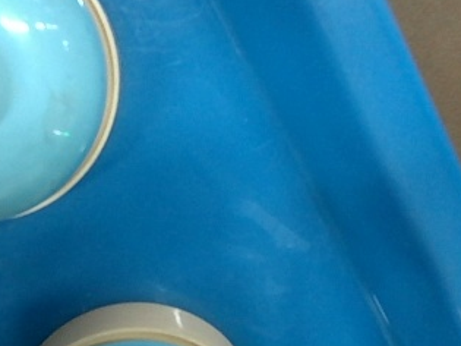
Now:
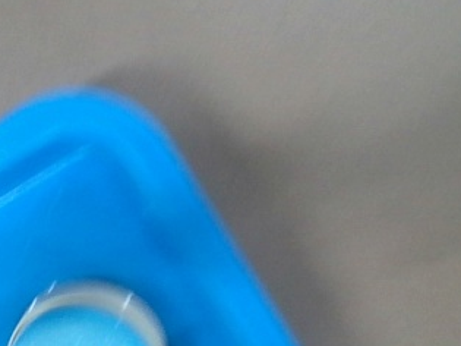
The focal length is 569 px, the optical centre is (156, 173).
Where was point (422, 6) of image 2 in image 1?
out of view
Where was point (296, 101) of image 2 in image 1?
out of view
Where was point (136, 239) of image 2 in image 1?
out of view
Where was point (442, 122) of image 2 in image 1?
out of view
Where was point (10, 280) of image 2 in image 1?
out of view
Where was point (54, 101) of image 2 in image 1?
out of view
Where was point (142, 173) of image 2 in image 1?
out of view
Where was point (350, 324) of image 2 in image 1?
[425, 32]
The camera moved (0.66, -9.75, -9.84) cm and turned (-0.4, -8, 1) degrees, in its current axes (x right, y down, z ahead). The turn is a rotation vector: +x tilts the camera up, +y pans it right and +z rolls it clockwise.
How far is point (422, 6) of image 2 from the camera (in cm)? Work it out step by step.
Match in image 1: out of view, so can't triangulate
Depth by eye ≈ 19.9 cm
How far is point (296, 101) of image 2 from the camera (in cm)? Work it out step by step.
Match in image 1: out of view, so can't triangulate
Depth by eye ≈ 20.9 cm
